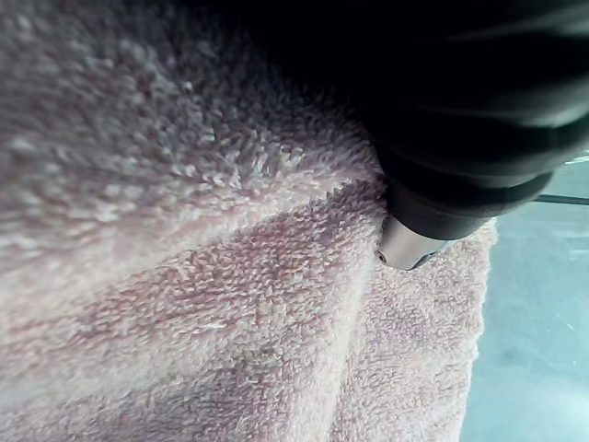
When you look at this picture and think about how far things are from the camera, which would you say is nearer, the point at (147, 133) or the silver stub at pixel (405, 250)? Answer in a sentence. Comparing how far the point at (147, 133) and the silver stub at pixel (405, 250) are from the camera, the nearer is the point at (147, 133).
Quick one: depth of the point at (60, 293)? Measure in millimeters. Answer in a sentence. The camera is separated from the point at (60, 293) by 61 millimeters.
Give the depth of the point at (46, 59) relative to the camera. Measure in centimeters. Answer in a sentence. The distance between the lens and the point at (46, 59) is 4.6 centimeters.
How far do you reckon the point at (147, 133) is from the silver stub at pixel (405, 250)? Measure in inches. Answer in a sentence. A string stretched from the point at (147, 133) to the silver stub at pixel (405, 250) would measure 2.9 inches.
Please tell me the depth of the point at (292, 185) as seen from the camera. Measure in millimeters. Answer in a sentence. The z-distance from the camera to the point at (292, 185) is 74 millimeters.
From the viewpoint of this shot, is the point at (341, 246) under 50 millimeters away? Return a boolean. false
